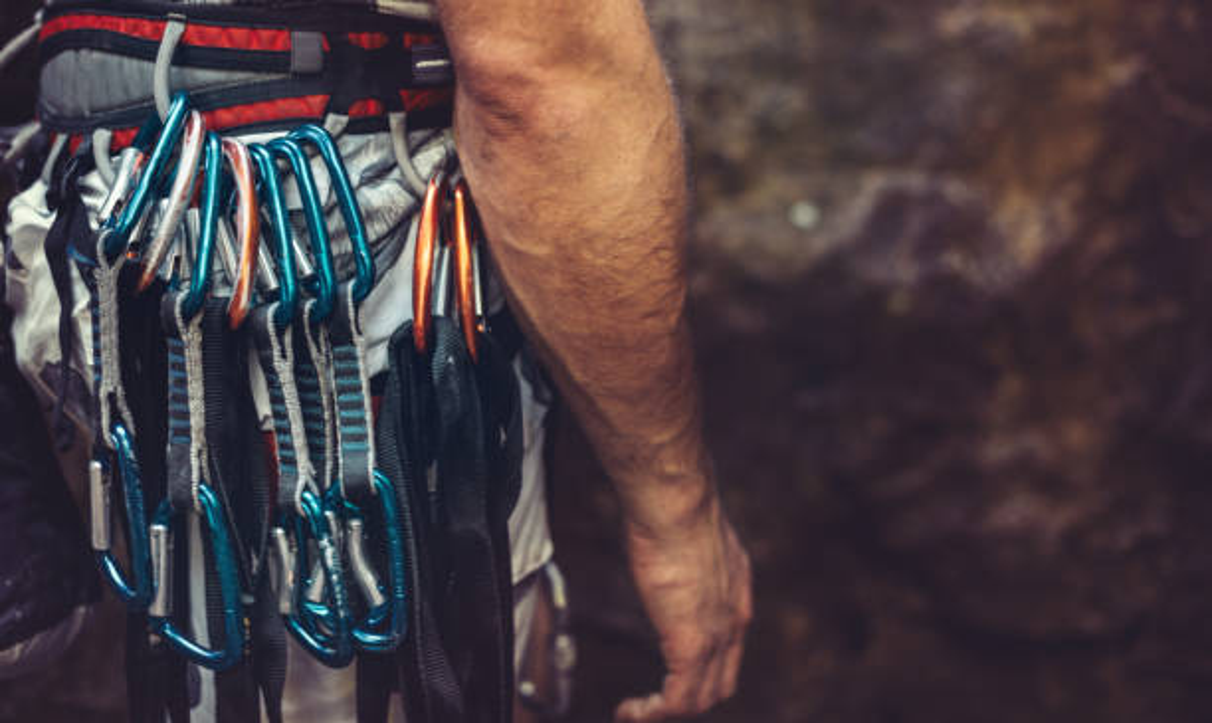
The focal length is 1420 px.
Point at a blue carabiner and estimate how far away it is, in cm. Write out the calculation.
Position in the image: (135, 527)
Edge pixels: (121, 422), (133, 607)
Apparent span = sqrt((133 - 121)^2 + (607 - 422)^2) = 185 px
True span: about 9.9 cm
Depth = focal length * true span / apparent span = 1420 * 9.9 / 185 = 76.0 cm
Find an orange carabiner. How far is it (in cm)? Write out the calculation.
Position in the image: (244, 230)
Edge pixels: (242, 143), (242, 323)
Apparent span = 323 - 143 = 180 px
True span: about 9.1 cm
Depth = focal length * true span / apparent span = 1420 * 9.1 / 180 = 71.8 cm
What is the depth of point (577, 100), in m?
0.73
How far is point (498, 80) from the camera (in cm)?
71.8
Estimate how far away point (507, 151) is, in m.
0.74
